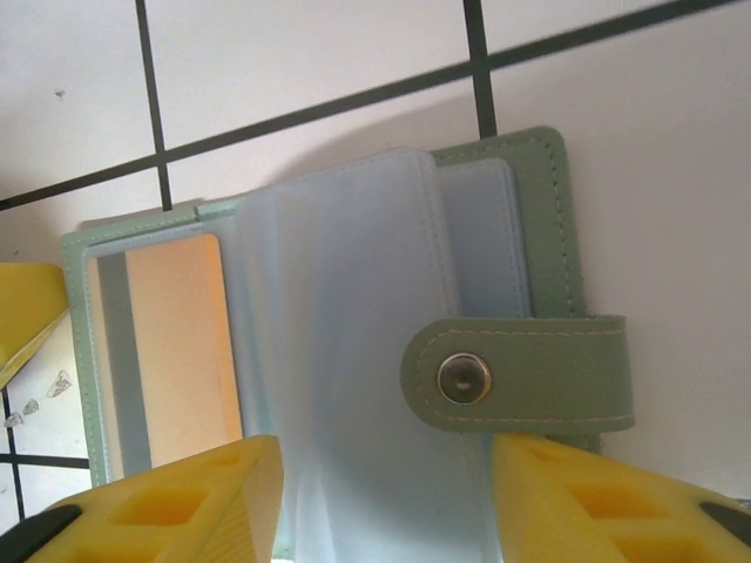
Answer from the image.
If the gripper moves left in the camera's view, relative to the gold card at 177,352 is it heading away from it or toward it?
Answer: toward it
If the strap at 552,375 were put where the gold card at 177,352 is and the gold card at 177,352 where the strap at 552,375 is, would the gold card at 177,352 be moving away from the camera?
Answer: no
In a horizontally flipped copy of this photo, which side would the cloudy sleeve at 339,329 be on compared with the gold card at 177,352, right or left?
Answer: left
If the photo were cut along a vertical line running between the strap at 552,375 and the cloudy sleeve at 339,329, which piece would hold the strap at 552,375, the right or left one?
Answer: right
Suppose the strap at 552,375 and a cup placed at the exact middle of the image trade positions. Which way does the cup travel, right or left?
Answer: right
